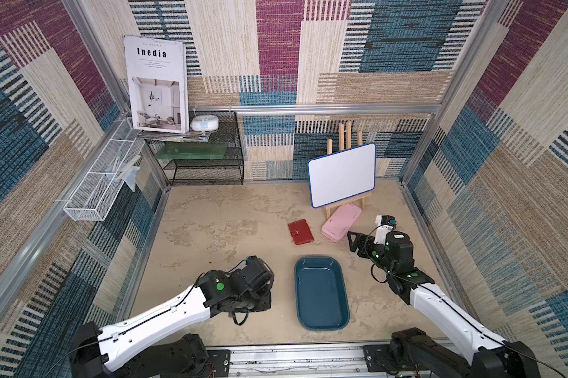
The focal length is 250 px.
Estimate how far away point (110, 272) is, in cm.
85.3
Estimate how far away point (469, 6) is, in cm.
73.4
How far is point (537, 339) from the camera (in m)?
0.648
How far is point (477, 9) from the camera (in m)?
0.741
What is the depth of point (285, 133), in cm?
107.3
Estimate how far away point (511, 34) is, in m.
0.696
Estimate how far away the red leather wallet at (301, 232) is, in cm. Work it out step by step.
Real span ≈ 10.5 cm
Endpoints: (296, 221), (306, 243)
Span in pixels = √((306 − 296)² + (243 − 221)²) = 24 px
Distance = focal length × real span ÷ span in pixels = 250 × 10.5 ÷ 24 = 109.4 cm
